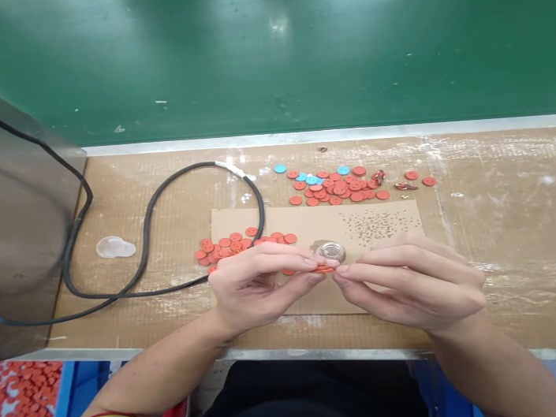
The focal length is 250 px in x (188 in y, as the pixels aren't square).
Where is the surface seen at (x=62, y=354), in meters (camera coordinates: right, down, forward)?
(-0.289, 0.256, 0.278)

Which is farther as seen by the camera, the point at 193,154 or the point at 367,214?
the point at 193,154

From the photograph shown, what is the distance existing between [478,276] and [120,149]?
0.51 meters

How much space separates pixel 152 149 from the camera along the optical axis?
1.396 ft

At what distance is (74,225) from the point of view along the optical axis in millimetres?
362

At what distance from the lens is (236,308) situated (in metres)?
0.18

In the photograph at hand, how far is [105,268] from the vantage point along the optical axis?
335 mm

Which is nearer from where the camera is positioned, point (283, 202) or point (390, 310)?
point (390, 310)

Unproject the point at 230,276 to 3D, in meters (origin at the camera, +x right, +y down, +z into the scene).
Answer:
(-0.034, 0.066, 0.170)

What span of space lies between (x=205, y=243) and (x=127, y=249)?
106 mm

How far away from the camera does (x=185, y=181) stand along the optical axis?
1.281 feet

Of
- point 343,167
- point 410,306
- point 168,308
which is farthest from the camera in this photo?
point 343,167

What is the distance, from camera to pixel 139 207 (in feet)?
1.22

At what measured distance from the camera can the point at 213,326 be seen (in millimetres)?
206

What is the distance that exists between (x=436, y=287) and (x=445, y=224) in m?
0.24

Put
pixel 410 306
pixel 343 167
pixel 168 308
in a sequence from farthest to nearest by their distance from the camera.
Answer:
pixel 343 167
pixel 168 308
pixel 410 306

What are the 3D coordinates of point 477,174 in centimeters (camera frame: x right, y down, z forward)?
(28.0, -6.0, 37.7)

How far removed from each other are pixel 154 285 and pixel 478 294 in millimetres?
348

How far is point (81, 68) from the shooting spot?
0.53 metres

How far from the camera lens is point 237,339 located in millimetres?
281

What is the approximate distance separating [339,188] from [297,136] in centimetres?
13.7

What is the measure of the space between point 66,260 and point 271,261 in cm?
34.9

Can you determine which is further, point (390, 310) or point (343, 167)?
point (343, 167)
